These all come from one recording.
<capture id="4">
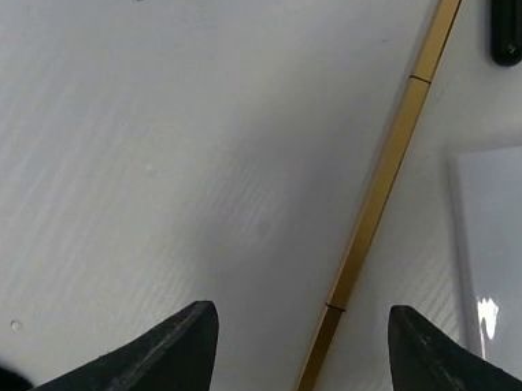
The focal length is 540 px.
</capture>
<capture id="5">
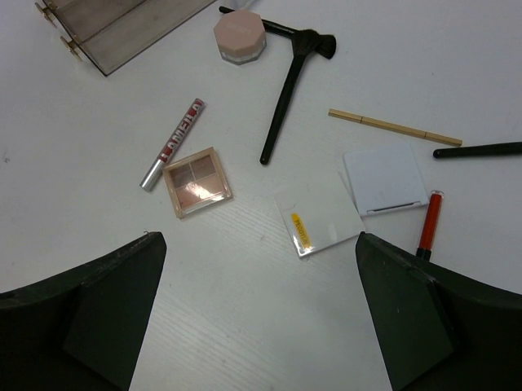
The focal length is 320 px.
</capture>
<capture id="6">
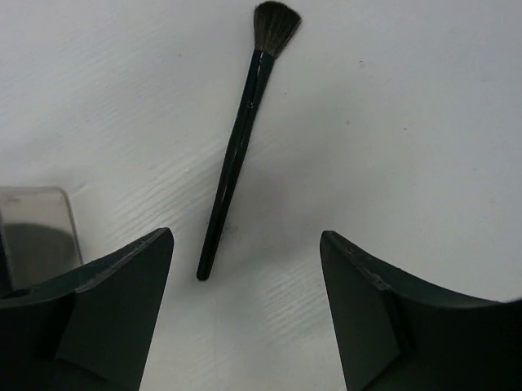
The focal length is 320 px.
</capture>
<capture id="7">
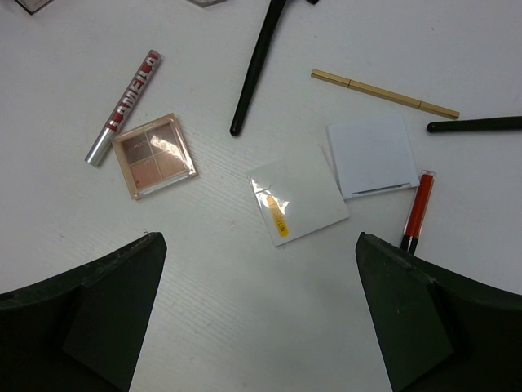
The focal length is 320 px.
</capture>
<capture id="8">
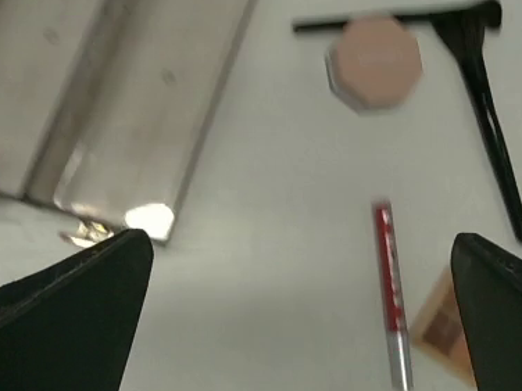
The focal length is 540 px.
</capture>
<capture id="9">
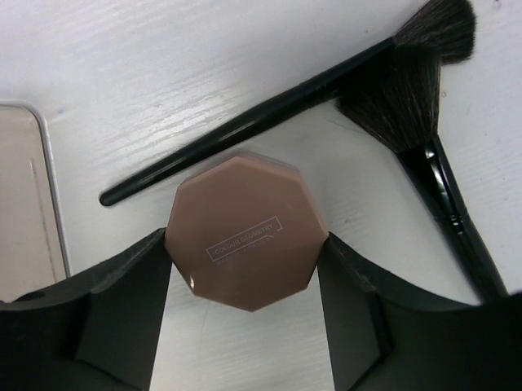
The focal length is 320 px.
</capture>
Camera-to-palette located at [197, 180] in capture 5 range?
around 0.38 meters
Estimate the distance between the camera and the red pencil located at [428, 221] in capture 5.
around 0.33 meters
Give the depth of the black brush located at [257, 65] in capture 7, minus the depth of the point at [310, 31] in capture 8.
-0.08 meters
